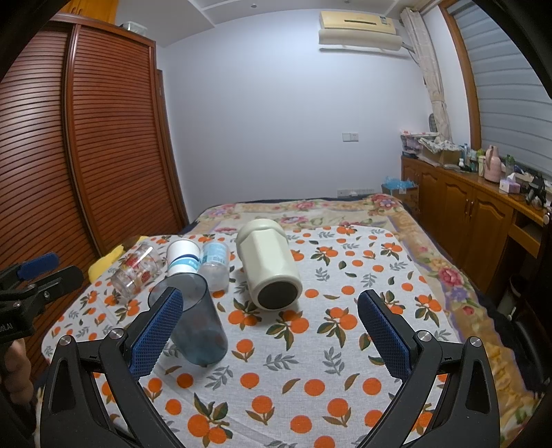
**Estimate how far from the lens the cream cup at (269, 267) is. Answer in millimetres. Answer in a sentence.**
The cream cup at (269, 267) lies at roughly 267 mm from the camera.

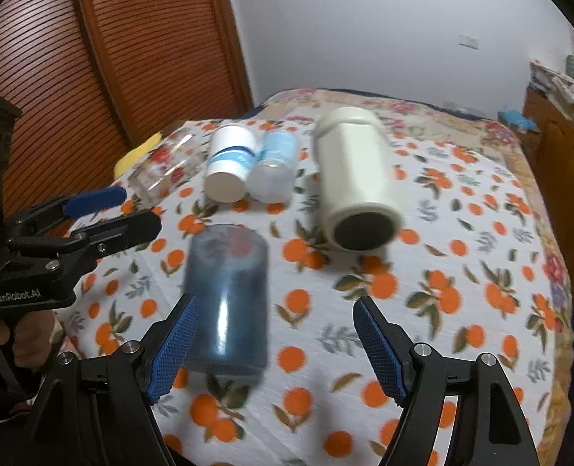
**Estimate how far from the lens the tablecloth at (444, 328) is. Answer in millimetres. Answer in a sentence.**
The tablecloth at (444, 328) lies at roughly 166 mm from the camera.

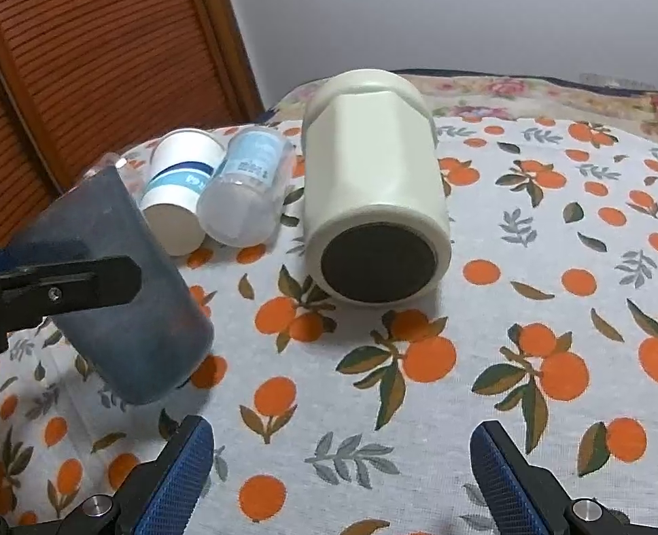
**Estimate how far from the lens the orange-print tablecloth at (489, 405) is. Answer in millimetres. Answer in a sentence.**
The orange-print tablecloth at (489, 405) lies at roughly 164 mm from the camera.

